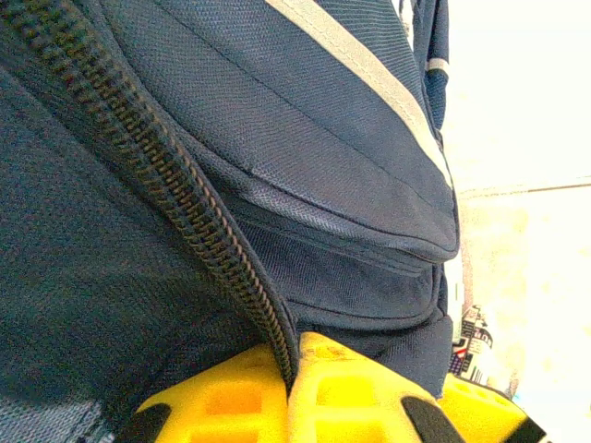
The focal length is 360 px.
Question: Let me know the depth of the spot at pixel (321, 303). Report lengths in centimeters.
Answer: 11.3 centimeters

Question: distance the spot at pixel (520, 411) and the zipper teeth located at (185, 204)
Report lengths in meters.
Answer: 0.223 meters

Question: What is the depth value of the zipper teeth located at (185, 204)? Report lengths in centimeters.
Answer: 5.6 centimeters

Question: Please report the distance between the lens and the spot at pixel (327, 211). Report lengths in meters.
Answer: 0.102 meters

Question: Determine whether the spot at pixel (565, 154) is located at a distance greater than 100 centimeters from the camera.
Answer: no

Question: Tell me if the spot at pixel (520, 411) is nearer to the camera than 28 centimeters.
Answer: yes

